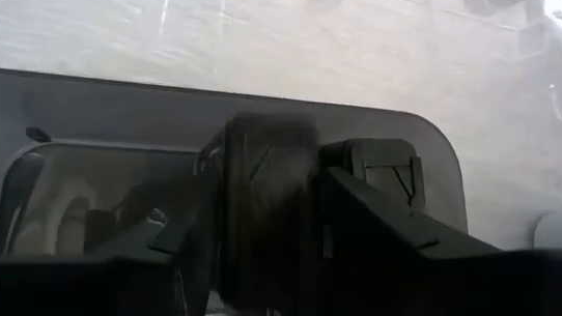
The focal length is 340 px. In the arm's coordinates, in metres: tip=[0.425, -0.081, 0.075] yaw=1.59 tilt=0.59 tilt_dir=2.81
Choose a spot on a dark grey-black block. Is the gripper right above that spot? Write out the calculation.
Dark grey-black block: pixel (264, 188)
Spot straight below the gripper: (279, 186)
Gap right in the picture ≈ -0.010 m
Gap up in the picture ≈ -0.001 m
Picture right, in the arm's axes = (cos(yaw), sin(yaw)) = (cos(1.59), sin(1.59)) = (-0.019, 1.000)
Picture up, in the arm's axes = (-sin(yaw), cos(yaw)) = (-1.000, -0.019)
Move = gap right × picture right + gap up × picture up = -0.010 × (-0.019, 1.000) + (-0.001) × (-1.000, -0.019) = (0.001, -0.010) m
Goal = tip + move = (0.425, -0.081) + (0.001, -0.010) = (0.426, -0.091) m
Length of the move = √(0.001² + (-0.010)²) = 0.010 m
Lined up (within 0.02 m)? 0.010 < 0.02, so yes
